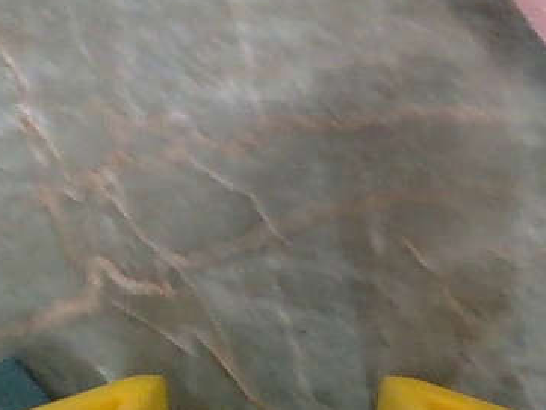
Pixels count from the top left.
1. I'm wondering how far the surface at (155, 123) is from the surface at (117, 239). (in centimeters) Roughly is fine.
2
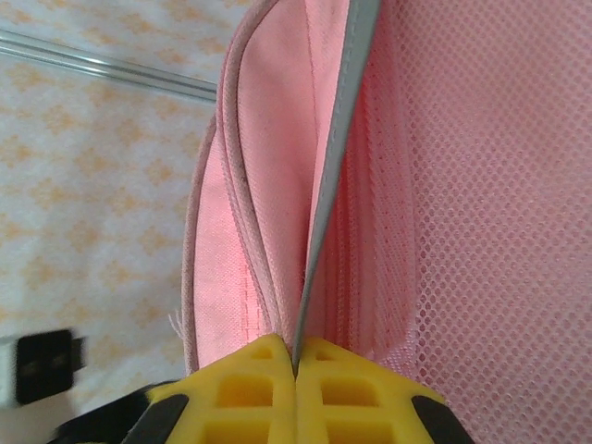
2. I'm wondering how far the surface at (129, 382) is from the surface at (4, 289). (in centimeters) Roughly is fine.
27
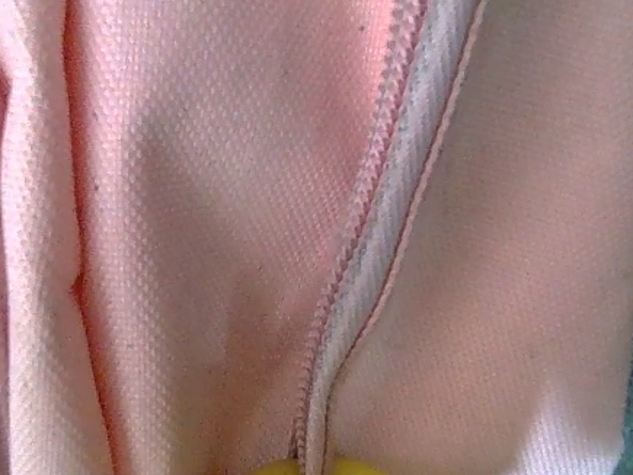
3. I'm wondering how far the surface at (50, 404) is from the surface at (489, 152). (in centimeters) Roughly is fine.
7
